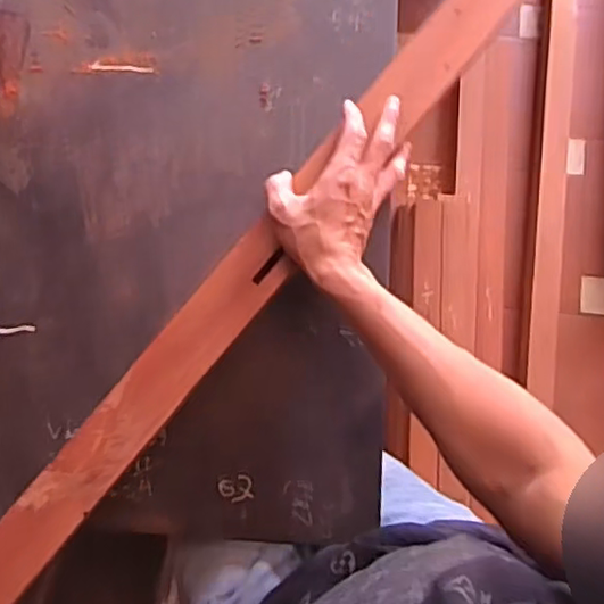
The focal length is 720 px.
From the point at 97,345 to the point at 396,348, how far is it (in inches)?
11.71

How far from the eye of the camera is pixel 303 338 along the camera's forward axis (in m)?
0.692

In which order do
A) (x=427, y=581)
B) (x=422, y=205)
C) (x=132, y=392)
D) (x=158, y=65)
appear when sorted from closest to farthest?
(x=427, y=581) → (x=132, y=392) → (x=158, y=65) → (x=422, y=205)

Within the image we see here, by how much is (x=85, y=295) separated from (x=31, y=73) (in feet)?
0.773

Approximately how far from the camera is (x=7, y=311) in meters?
0.686

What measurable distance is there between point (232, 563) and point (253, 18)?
0.539 metres

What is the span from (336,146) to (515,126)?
1030 mm

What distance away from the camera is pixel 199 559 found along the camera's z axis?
68.9 cm

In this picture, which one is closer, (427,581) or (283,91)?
(427,581)

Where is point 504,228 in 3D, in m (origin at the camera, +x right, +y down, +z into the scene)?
(0.415, -0.154, 1.518)

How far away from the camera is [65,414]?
68.1 cm

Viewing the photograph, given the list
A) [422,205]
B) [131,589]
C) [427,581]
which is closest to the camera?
[427,581]

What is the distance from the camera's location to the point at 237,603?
0.656 meters

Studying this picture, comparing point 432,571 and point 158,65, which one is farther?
point 158,65

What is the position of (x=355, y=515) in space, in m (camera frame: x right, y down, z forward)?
(0.048, 0.198, 0.682)

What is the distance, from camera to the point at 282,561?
0.697 m

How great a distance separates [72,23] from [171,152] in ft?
0.568

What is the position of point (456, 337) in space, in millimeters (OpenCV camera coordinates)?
(292, 66, 1403)

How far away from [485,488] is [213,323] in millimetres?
264

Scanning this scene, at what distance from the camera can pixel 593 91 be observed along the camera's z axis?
1.584 m

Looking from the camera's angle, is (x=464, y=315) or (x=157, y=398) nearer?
(x=157, y=398)

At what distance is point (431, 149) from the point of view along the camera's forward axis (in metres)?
1.573

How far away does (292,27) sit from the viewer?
0.724 meters
